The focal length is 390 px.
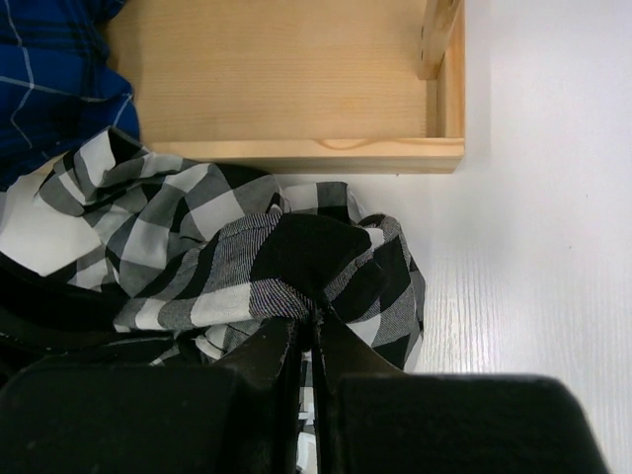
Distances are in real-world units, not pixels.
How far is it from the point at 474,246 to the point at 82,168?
0.36 meters

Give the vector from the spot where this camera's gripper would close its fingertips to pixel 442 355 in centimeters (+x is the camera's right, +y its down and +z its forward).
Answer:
(12.0, 8.5, 20.3)

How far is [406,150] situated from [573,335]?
0.724ft

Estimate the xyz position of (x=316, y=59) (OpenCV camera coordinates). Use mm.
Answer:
(1, -188, 402)

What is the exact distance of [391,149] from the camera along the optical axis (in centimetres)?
33.1

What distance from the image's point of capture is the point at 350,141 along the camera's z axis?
0.34 meters

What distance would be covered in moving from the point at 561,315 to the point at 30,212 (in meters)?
0.56

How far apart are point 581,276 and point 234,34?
0.42 meters

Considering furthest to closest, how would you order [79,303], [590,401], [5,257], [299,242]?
[590,401], [79,303], [5,257], [299,242]

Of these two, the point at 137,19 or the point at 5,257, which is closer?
the point at 5,257

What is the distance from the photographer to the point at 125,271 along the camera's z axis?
35.6cm

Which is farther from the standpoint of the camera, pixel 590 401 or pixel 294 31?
pixel 294 31

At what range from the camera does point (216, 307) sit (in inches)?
5.24

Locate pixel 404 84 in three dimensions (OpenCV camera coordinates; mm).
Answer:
(88, -156, 385)

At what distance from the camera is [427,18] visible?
330 mm

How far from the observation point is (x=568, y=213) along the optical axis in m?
0.35

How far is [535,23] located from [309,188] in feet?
0.92

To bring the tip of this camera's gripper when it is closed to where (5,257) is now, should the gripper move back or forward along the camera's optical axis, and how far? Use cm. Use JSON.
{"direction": "forward", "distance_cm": 9.0}

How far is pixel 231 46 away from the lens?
0.42 meters

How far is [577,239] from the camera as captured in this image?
13.72 inches

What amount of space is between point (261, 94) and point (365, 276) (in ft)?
1.01

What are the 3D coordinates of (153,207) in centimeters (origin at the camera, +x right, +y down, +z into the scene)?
(-15.0, -3.0, 35.5)

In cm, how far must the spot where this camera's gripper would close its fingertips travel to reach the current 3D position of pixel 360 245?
2.8

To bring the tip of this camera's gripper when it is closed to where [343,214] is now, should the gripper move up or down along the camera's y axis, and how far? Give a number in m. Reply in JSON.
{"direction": "up", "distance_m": 0.043}

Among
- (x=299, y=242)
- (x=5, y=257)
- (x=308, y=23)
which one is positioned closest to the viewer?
(x=299, y=242)

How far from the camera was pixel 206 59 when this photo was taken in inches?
16.56
